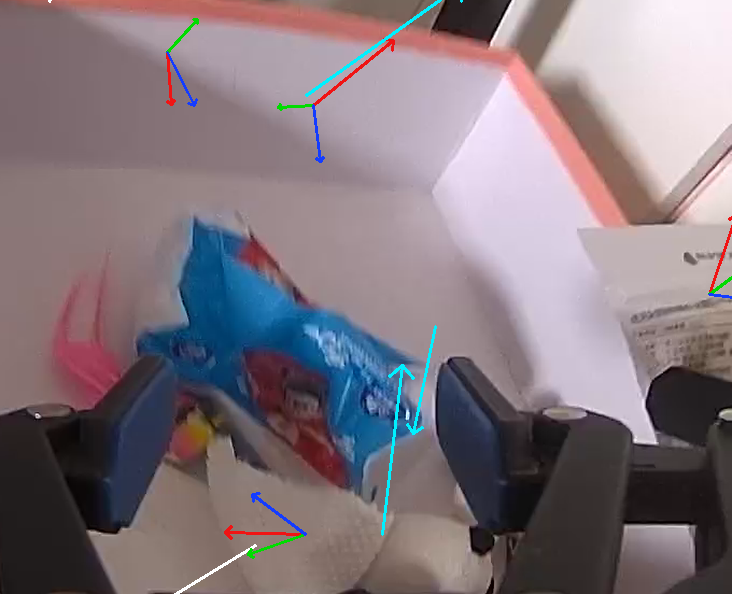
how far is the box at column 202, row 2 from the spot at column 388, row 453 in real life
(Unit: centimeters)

22.7

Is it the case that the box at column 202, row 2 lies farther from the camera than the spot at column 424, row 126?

No.

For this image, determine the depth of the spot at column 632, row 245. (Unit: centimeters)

24.3

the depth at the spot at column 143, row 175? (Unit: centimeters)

43.7

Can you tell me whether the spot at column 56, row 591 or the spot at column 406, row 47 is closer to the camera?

spot at column 56, row 591

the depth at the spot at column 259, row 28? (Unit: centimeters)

38.6

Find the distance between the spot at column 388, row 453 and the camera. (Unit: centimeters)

33.5

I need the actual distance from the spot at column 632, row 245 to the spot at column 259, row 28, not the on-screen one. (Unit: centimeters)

23.0

